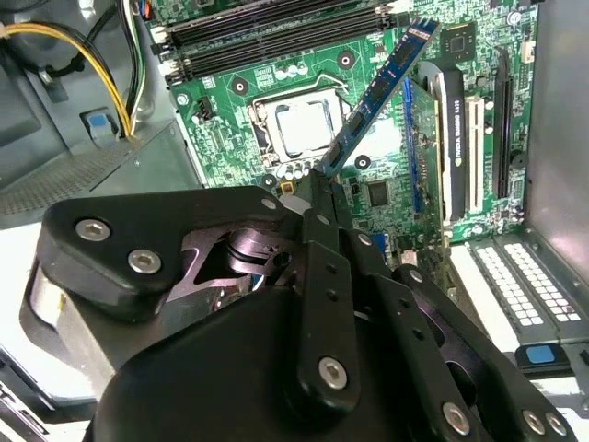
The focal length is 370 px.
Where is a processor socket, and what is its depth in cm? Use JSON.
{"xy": [299, 124], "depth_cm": 26.2}
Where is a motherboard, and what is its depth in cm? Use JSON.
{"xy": [386, 197], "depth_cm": 29.2}
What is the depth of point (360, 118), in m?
0.172
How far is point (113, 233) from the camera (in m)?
0.074
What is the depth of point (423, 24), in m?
0.158
